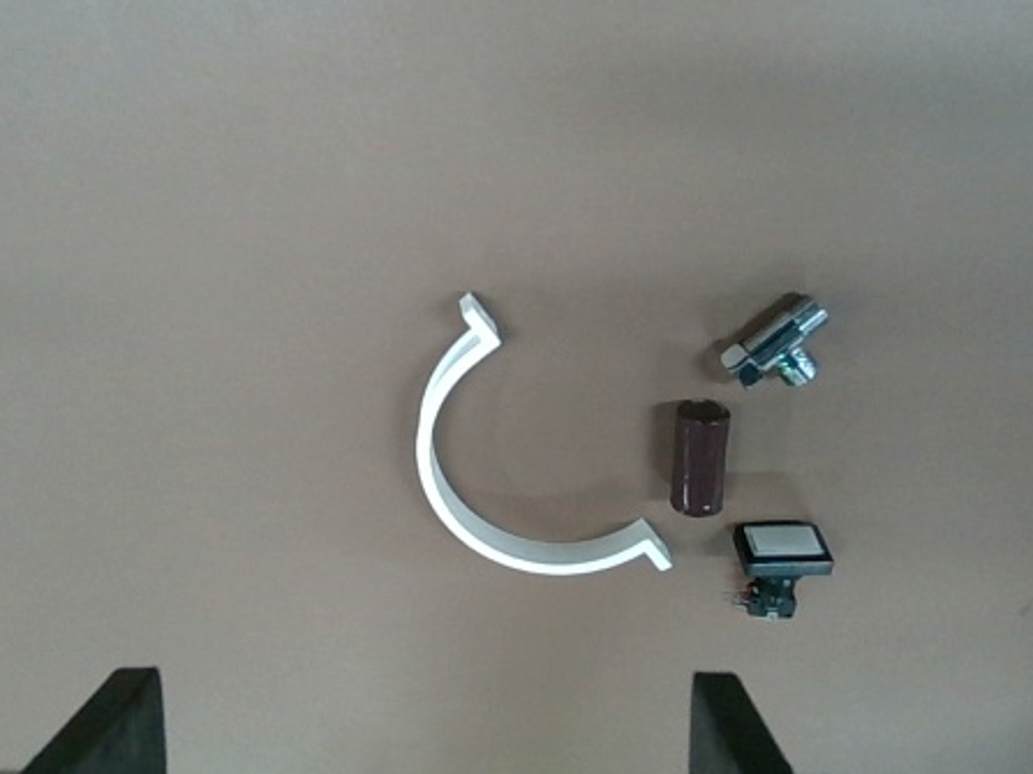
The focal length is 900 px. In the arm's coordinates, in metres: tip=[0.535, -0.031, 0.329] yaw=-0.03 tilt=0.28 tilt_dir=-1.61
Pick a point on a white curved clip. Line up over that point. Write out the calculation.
White curved clip: pixel (632, 541)
Going straight down, the gripper lands at: (463, 273)
Error right in the image ≈ 0.095 m
Error up in the image ≈ -0.162 m
Image right, in the arm's axes = (cos(yaw), sin(yaw)) = (cos(-0.03), sin(-0.03)) = (1.000, -0.030)
Image up, in the arm's axes = (-sin(yaw), cos(yaw)) = (0.030, 1.000)
Move = error right × image right + error up × image up = 0.095 × (1.000, -0.030) + (-0.162) × (0.030, 1.000) = (0.090, -0.165) m
Goal = tip + move = (0.535, -0.031) + (0.090, -0.165) = (0.625, -0.196) m
Distance to move = √(0.090² + (-0.165)²) = 0.188 m
Already lined up (within 0.02 m)? 0.188 ≥ 0.02, so no
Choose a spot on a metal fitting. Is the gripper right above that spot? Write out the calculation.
Metal fitting: pixel (770, 345)
Going straight down, the gripper lands at: (463, 273)
Error right in the image ≈ 0.162 m
Error up in the image ≈ -0.037 m
Image right, in the arm's axes = (cos(yaw), sin(yaw)) = (cos(-0.03), sin(-0.03)) = (1.000, -0.030)
Image up, in the arm's axes = (-sin(yaw), cos(yaw)) = (0.030, 1.000)
Move = error right × image right + error up × image up = 0.162 × (1.000, -0.030) + (-0.037) × (0.030, 1.000) = (0.161, -0.042) m
Goal = tip + move = (0.535, -0.031) + (0.161, -0.042) = (0.696, -0.073) m
Distance to move = √(0.161² + (-0.042)²) = 0.166 m
Lined up (within 0.02 m)? 0.166 ≥ 0.02, so no
